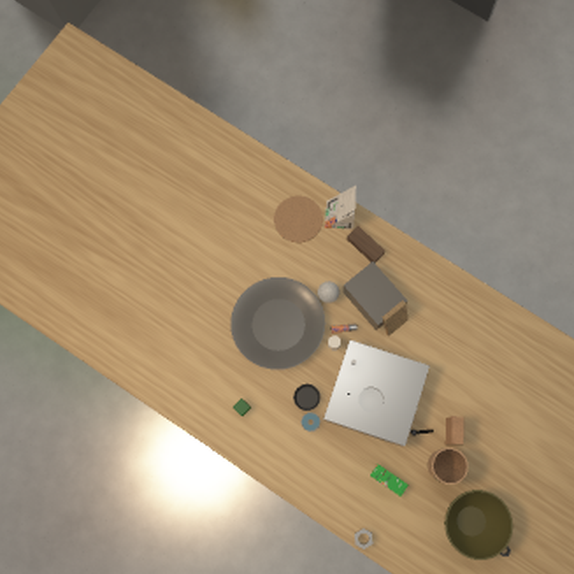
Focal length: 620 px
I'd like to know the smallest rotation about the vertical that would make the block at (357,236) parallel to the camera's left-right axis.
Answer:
45°
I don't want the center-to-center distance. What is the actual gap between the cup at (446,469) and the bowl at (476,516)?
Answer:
23 mm
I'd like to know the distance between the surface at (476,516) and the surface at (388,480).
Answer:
178 mm
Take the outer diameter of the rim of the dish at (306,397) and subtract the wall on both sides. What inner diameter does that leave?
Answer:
50 mm
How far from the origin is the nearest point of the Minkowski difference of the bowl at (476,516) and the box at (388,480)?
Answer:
82 mm
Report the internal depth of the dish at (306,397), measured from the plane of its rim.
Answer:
9 mm
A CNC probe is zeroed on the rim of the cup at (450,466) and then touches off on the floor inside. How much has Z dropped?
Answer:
82 mm
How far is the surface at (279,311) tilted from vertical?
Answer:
90°
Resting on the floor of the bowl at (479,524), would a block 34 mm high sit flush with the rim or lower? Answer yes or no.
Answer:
Yes
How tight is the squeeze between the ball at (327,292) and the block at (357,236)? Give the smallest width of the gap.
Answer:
87 mm
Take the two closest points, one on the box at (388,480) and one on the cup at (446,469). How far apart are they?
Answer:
44 mm
